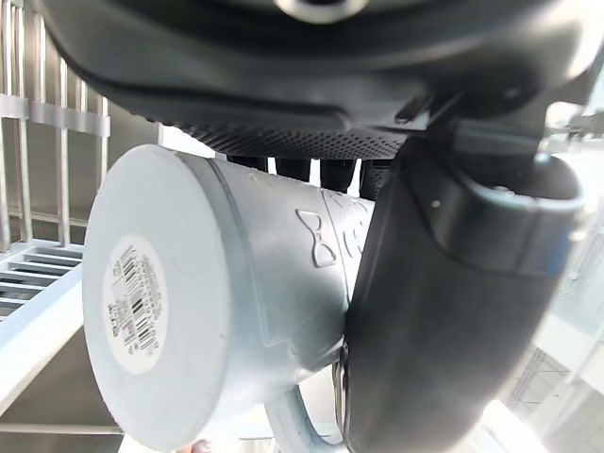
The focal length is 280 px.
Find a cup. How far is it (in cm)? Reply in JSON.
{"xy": [221, 264], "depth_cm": 5.3}
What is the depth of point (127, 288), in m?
0.07
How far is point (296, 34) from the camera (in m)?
0.04
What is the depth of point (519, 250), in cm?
4.8
